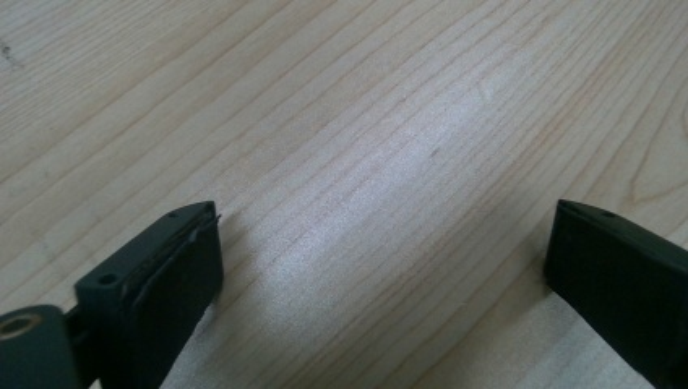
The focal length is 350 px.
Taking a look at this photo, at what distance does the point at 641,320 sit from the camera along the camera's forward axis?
0.063 m

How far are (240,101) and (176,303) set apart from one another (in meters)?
0.068

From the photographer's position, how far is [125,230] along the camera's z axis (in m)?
0.103

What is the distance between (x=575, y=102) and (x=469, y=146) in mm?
38

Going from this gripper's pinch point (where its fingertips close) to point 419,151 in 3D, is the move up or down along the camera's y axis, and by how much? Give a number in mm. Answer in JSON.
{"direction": "up", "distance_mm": 21}

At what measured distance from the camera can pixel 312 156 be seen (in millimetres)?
108

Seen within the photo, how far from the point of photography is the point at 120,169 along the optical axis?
108 mm

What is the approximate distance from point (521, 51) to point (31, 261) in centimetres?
16.4

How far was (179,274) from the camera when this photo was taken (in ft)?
0.225

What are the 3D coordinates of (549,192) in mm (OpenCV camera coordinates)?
(61, -1, 104)

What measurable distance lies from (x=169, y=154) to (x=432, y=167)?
81 millimetres

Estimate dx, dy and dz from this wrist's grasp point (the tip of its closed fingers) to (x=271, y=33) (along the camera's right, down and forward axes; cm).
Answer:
(-3.4, -6.2, 0.6)

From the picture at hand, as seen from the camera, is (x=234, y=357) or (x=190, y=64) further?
(x=190, y=64)

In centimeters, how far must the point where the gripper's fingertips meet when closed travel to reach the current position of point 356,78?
4.6

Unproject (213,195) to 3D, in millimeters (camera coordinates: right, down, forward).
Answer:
(-39, 0, 105)

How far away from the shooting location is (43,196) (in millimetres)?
106

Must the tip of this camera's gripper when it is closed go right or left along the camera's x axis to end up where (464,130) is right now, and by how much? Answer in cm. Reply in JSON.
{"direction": "right", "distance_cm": 2.8}

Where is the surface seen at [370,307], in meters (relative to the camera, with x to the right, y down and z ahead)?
(0.007, 0.031, 0.097)

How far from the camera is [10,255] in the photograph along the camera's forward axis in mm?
102

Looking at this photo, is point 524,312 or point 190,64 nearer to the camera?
point 524,312

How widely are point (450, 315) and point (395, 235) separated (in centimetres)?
2.6

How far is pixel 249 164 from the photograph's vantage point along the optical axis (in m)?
0.108

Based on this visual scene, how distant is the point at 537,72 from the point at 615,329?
81 millimetres

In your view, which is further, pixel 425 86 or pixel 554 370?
pixel 425 86

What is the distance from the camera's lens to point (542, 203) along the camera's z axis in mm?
103
